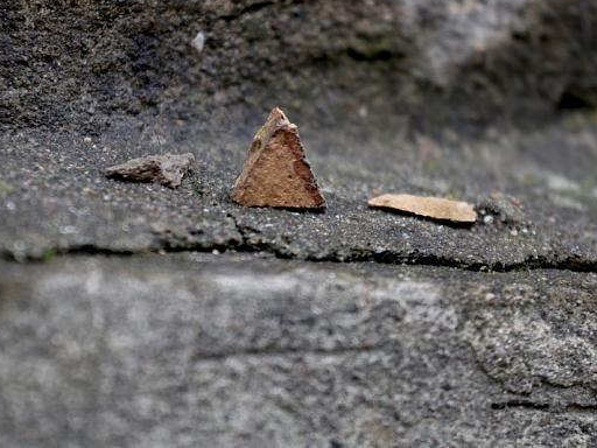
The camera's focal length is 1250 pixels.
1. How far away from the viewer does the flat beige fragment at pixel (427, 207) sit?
0.286m
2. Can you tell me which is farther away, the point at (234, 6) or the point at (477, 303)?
The point at (234, 6)
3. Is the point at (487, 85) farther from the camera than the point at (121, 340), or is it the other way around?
The point at (487, 85)
